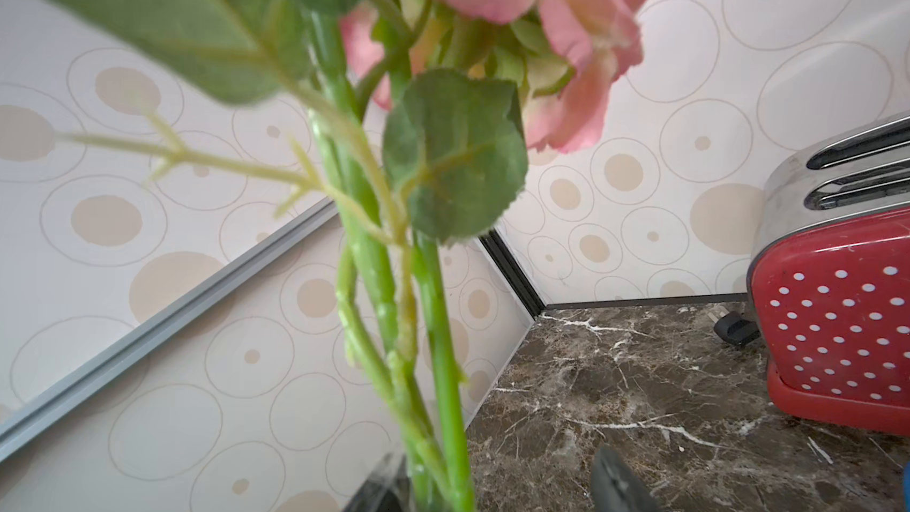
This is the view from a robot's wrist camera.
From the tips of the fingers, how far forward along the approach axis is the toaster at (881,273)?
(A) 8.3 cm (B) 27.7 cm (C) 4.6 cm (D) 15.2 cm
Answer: D
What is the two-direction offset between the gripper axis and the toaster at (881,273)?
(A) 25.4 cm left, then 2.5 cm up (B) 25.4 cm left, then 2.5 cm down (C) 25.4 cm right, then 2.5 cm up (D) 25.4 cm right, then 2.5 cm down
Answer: D
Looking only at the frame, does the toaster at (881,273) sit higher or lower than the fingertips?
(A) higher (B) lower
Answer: A
